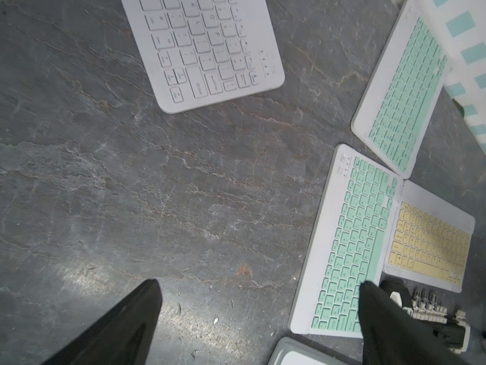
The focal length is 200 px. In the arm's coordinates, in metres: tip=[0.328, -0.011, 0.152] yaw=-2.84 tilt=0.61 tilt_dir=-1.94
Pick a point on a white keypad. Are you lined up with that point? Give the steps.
White keypad: at (206, 53)
Spot straight below the gripper: (206, 226)
Error right in the picture: about -0.001 m
Error up in the picture: about 0.172 m
Picture right, in the arm's axes = (cos(yaw), sin(yaw)) = (cos(-2.84), sin(-2.84)) = (-0.955, -0.297)
Picture up, in the arm's axes = (-sin(yaw), cos(yaw)) = (0.297, -0.955)
Move = error right * picture right + error up * picture up = -0.001 * (-0.955, -0.297) + 0.172 * (0.297, -0.955) = (0.052, -0.164) m
Goal = tip + move = (0.328, -0.011) + (0.052, -0.164) = (0.380, -0.175) m
Distance to move = sqrt(0.052^2 + (-0.164)^2) = 0.172 m
Lined up (within 0.02 m)? 0.172 >= 0.02, so no
